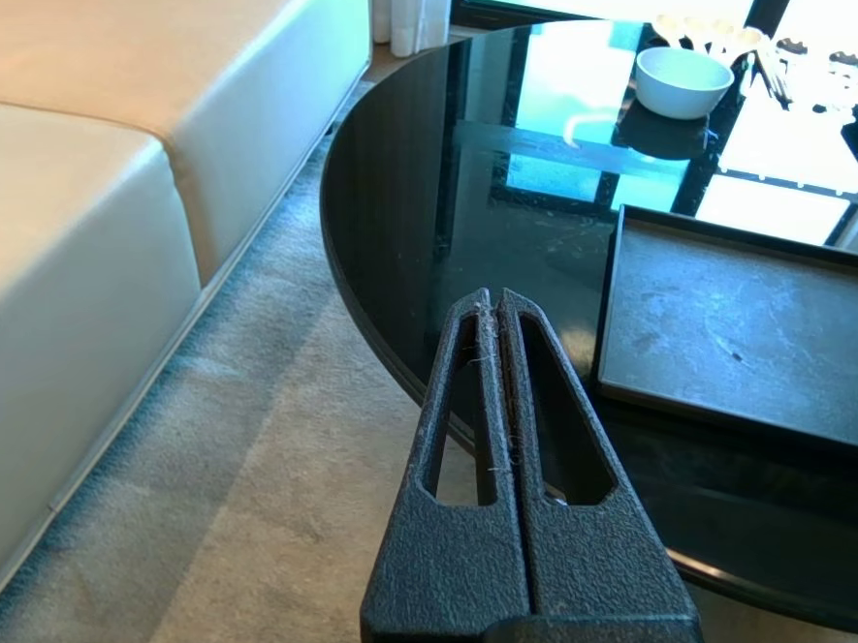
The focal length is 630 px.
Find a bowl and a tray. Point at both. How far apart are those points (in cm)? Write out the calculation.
Bowl: pixel (683, 76), depth ~ 85.0 cm
Tray: pixel (842, 352), depth ~ 52.8 cm
Offset across the image ~ 37.2 cm
Depth offset = 85.0 - 52.8 = 32.2 cm
Distance = sqrt(offset across the image**2 + depth offset**2) = sqrt(37.2**2 + 32.2**2) = 49.2 cm
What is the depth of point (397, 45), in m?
1.941
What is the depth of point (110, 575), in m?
0.803
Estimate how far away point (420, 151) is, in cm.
71.3
